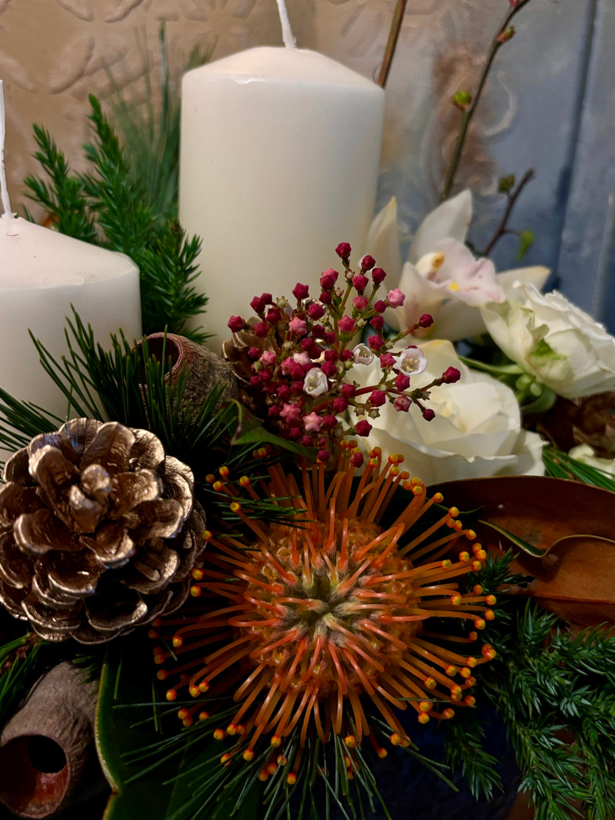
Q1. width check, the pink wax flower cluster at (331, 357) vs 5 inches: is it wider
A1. no

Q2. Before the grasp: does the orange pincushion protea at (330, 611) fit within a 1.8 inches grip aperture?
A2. no

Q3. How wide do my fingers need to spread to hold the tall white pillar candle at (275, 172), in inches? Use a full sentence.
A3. The true width of the tall white pillar candle at (275, 172) is 2.7 inches.

